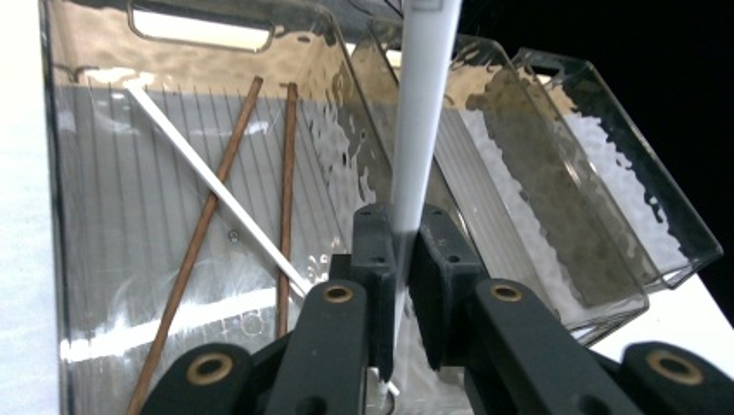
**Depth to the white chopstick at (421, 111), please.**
73 mm

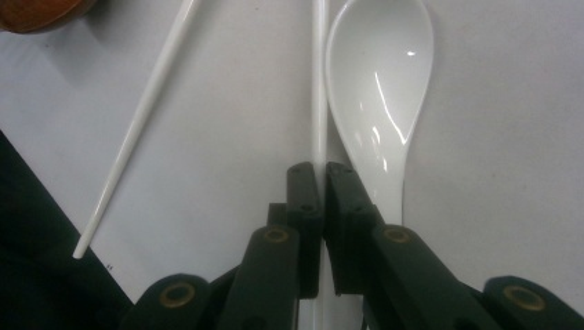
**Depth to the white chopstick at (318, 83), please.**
127 mm

